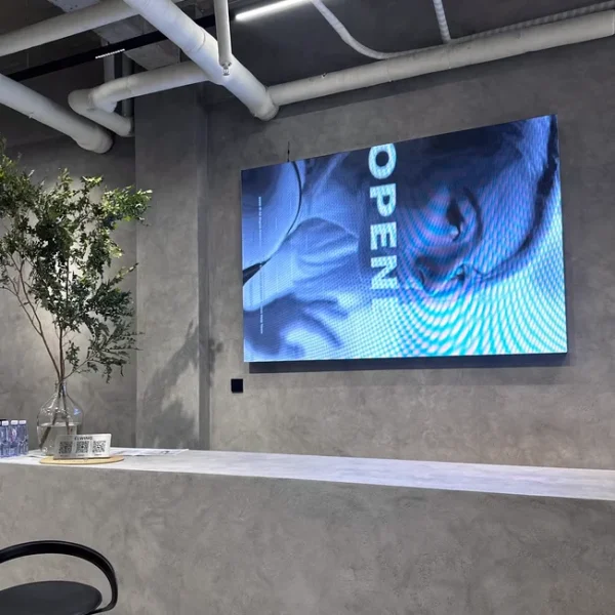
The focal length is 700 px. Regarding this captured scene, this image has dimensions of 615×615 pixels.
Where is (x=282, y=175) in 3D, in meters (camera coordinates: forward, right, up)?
(4.45, -0.16, 0.84)

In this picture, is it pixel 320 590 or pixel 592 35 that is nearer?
pixel 320 590

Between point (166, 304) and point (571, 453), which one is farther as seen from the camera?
point (166, 304)

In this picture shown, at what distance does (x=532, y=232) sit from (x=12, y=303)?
3.97 meters

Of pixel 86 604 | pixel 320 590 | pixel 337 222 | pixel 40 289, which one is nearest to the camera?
pixel 86 604

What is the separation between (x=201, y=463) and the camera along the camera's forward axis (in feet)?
10.1

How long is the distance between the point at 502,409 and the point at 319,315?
120cm

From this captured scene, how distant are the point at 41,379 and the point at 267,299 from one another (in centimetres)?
209

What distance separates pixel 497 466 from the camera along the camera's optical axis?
2.84 meters

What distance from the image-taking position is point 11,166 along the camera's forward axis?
3.58 meters

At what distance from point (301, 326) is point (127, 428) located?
160cm

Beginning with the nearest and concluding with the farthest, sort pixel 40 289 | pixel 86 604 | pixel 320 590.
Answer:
1. pixel 86 604
2. pixel 320 590
3. pixel 40 289

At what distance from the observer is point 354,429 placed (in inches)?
165

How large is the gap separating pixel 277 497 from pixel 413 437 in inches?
63.7

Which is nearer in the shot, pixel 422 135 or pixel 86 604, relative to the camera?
pixel 86 604

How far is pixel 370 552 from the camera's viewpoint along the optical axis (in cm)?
239

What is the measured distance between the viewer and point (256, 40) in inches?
182

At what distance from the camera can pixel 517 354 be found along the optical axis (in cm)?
372

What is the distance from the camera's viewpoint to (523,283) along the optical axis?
3.70 metres

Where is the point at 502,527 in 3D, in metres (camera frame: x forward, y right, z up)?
(2.18, 0.61, -0.68)

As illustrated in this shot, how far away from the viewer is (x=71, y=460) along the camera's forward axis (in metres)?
3.17

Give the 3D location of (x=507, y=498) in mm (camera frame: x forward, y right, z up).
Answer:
(2176, 623, -595)

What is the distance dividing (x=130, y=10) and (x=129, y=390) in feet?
8.37
